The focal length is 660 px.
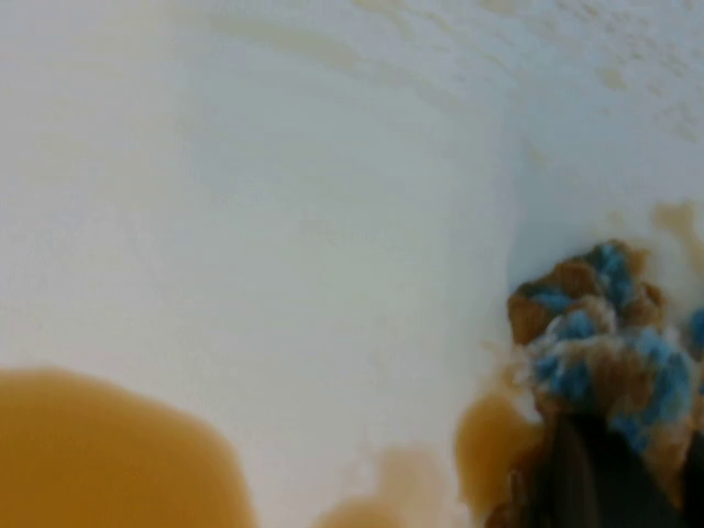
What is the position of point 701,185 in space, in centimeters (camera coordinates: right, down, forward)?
(6.7, -1.6, 12.5)

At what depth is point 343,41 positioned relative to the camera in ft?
0.397

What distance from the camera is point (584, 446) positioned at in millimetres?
99

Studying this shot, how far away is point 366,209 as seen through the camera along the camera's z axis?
123 millimetres

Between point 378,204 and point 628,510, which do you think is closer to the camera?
point 628,510

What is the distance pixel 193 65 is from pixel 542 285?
7.6 centimetres

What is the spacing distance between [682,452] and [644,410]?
10mm

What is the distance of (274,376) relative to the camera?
0.125 m

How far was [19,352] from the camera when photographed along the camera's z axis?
12.4 cm

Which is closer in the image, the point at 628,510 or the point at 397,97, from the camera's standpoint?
the point at 628,510

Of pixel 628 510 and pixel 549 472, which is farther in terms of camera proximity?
pixel 549 472

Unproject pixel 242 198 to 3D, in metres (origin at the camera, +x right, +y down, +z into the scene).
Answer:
(-0.019, -0.014, 0.123)

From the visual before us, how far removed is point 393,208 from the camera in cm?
12.3

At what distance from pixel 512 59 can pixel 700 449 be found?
7.2 centimetres

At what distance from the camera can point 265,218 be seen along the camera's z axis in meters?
0.123

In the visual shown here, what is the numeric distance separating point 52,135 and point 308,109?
0.047m

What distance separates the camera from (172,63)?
121 millimetres

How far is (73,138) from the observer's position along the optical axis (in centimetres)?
12.1

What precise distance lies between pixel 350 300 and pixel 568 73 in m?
0.058

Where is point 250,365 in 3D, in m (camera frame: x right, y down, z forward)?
(-0.017, 0.018, 0.125)
